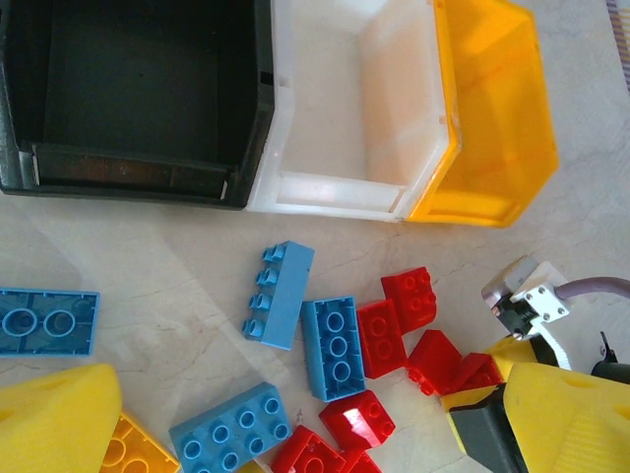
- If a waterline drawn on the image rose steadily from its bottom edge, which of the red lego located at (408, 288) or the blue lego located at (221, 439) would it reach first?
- The blue lego
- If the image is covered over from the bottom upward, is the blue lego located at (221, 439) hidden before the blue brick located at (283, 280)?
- Yes
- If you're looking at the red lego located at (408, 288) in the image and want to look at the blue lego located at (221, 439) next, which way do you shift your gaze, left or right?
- Left
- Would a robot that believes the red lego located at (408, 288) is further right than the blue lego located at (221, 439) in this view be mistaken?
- No
